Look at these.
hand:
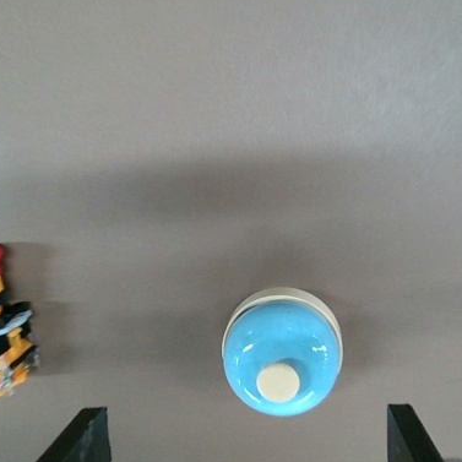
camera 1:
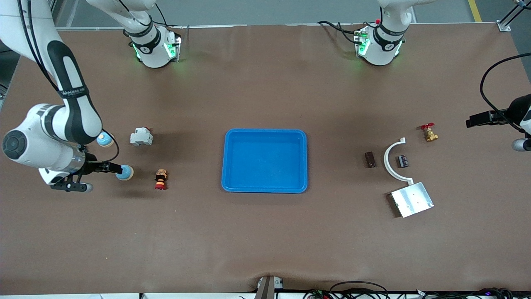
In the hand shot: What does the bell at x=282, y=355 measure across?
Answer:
5.9 cm.
